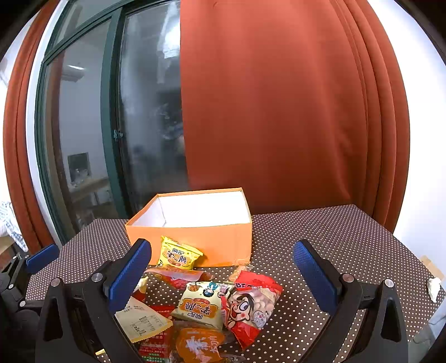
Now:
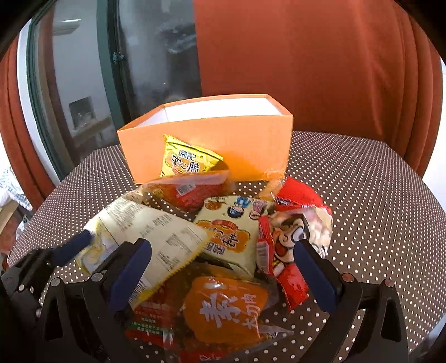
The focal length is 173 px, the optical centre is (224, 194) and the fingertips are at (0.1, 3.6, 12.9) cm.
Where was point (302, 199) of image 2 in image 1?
[254, 282]
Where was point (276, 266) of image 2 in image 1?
[230, 322]
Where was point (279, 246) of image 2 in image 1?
[233, 312]
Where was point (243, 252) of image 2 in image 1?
[214, 318]
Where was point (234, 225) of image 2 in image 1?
[207, 301]
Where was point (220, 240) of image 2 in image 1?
[199, 311]
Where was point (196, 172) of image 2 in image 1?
[184, 264]
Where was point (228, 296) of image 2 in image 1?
[201, 337]
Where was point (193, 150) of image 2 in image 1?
[182, 249]
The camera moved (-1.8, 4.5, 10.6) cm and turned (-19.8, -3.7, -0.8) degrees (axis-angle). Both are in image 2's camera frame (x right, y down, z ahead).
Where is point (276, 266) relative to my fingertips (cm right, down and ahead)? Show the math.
Same point in image 1: (230, 322)
Lens distortion: too large to triangulate
Estimated depth ≈ 11.8 cm
Right of the camera ≈ 3.9 cm
Down from the camera ≈ 5.4 cm
From the fingertips = (right, down, depth) − fingertips = (3.9, 5.4, 11.8) − (0.1, 3.6, 12.9) = (3.8, 1.8, -1.1) cm
Is that point where the fingertips would close? maybe
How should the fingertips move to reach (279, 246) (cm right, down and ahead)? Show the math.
Same point in image 1: (233, 312)
Lens distortion: too large to triangulate
Estimated depth ≈ 12.3 cm
Right of the camera ≈ 4.2 cm
Down from the camera ≈ 4.0 cm
From the fingertips = (right, down, depth) − fingertips = (4.2, 4.0, 12.3) − (0.1, 3.6, 12.9) = (4.1, 0.4, -0.6) cm
Is that point where the fingertips would close? maybe
